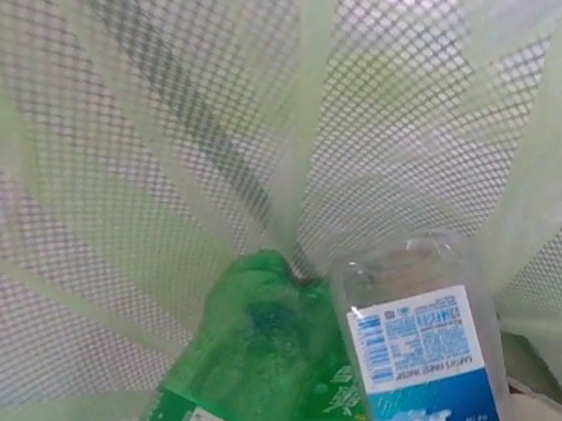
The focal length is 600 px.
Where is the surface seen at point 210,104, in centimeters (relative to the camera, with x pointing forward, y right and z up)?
(18.2, -2.0, 3.1)

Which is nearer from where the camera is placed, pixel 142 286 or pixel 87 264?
pixel 87 264

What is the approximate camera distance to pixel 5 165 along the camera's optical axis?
17.3 centimetres

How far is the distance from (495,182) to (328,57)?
0.203 ft

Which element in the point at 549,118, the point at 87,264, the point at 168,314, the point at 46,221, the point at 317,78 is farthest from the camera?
the point at 168,314

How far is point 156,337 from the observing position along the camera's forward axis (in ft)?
0.902

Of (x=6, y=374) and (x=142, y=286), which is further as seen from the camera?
(x=142, y=286)

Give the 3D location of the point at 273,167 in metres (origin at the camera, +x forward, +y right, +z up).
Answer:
(0.214, -0.002, 0.015)

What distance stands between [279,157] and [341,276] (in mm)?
51

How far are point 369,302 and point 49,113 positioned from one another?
0.388 ft

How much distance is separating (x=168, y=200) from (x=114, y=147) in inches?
1.46

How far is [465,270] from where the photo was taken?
0.206 meters

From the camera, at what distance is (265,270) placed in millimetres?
258

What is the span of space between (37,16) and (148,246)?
0.110 metres

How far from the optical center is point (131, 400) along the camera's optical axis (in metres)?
0.276

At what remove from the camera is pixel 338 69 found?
16.2 centimetres

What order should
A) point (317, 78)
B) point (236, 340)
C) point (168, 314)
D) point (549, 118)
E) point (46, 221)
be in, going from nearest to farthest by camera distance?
point (549, 118) < point (317, 78) < point (46, 221) < point (236, 340) < point (168, 314)

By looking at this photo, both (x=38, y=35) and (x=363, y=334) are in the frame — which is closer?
(x=38, y=35)

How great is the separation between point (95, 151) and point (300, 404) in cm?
12.9

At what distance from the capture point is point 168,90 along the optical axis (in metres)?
0.175

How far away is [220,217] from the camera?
0.242m

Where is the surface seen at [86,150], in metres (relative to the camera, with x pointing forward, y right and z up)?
(0.185, -0.057, 0.018)

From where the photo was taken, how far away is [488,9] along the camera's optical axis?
0.393 feet
